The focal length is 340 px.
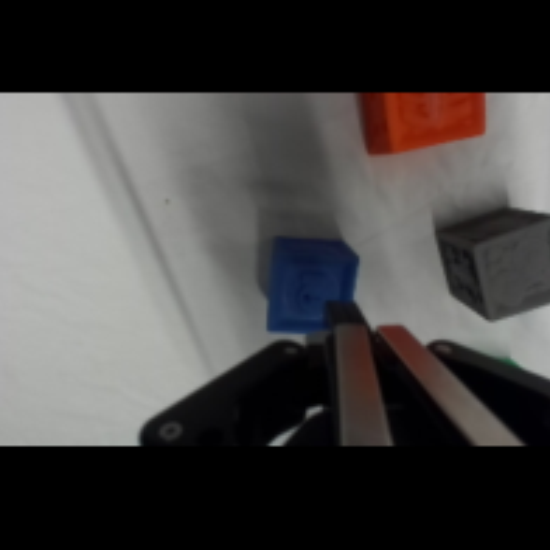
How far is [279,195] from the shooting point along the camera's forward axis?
250 millimetres

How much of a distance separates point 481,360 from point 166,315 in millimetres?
230

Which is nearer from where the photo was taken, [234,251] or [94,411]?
[234,251]

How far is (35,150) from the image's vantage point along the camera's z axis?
0.242m

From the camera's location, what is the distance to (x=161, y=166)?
0.803 ft

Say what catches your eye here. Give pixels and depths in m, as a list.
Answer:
- blue cube (307, 284): 0.217 m

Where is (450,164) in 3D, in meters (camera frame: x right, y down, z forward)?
(0.126, -0.080, 0.243)

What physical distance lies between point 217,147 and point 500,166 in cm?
20.4

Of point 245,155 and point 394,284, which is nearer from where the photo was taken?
point 245,155

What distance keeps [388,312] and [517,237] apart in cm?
10.3

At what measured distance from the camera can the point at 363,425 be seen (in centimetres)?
7.4

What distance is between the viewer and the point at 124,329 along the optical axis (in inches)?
11.02

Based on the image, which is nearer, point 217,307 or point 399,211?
point 399,211

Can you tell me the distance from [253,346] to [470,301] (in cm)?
16.7

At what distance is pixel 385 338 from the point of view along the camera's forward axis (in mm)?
111

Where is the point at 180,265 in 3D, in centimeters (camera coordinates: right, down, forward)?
(-7.3, -0.8, 26.5)

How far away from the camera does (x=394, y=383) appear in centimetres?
10.1

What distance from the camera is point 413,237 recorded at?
0.258 meters
